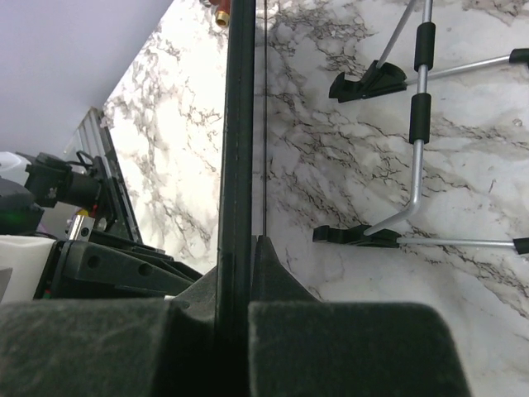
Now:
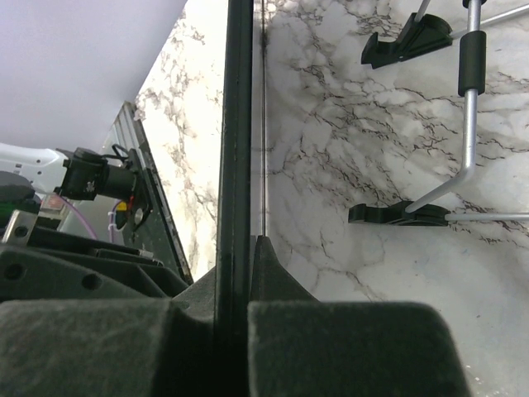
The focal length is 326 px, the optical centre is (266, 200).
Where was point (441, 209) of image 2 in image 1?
[394, 233]
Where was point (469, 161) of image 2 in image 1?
[416, 198]
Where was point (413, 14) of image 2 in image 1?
[375, 61]
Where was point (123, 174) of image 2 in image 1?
[87, 181]
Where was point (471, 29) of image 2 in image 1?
[420, 90]
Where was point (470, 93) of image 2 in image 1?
[418, 142]
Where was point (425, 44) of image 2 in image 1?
[384, 86]
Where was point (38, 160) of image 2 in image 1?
[0, 164]
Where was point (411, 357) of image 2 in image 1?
on the gripper
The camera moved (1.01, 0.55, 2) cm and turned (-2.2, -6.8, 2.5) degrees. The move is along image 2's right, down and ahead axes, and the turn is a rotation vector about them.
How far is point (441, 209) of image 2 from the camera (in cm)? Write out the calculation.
Match in image 1: (394, 233)
Lens distortion: small
Without the rotation = (394, 233) rotated by (2.2, 6.8, -2.5) degrees = (442, 215)
Parallax in y = 215 - 209 = 6 px, too small to triangulate
Depth by eye ≈ 23.5 cm
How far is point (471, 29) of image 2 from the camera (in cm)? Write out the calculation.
Match in image 1: (420, 90)
Lens distortion: small
Without the rotation = (420, 90) rotated by (2.2, 6.8, -2.5) degrees = (467, 60)
Parallax in y = 60 - 29 = 31 px
Pixels from centre = 60 - 200 = -140 px
Depth = (focal length * move down - pixels from centre * move ahead) / parallax = (326 * 0.55 - (-140) * 2) / 31 = (179.3 - (-280)) / 31 = 459.3 / 31 = 14.8 cm
